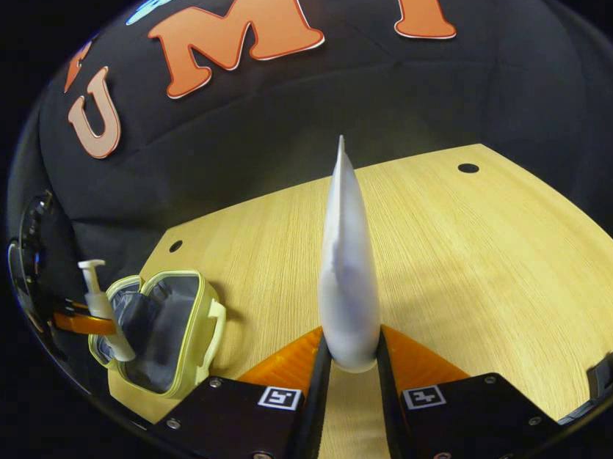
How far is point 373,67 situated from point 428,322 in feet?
1.772

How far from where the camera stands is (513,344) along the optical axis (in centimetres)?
16.0

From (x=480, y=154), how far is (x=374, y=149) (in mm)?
298

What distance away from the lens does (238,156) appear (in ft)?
1.764

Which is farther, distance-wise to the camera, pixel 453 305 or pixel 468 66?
pixel 468 66

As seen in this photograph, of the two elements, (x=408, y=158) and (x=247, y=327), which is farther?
(x=408, y=158)

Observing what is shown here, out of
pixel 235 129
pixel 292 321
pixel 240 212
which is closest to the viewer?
pixel 292 321

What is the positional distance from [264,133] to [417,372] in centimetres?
54.6

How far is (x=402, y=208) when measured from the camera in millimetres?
415

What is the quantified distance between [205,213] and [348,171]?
63.8 centimetres

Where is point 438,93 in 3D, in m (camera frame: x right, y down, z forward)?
(0.298, -0.374, 0.405)

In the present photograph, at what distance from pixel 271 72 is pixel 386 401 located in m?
0.550

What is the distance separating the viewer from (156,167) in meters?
0.531

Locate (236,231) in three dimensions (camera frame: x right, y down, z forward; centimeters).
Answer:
(-17.5, 0.5, 56.4)

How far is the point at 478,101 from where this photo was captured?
40.3 cm

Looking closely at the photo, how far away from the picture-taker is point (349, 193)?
0.127 meters

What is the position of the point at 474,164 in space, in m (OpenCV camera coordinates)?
(0.401, -0.182, 0.443)

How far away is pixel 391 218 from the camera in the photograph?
40.6cm

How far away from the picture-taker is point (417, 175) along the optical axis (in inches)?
18.91

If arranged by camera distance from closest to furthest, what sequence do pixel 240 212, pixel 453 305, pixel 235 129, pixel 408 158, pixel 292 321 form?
pixel 453 305, pixel 292 321, pixel 235 129, pixel 408 158, pixel 240 212

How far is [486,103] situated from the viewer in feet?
1.319

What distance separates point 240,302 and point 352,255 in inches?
13.05
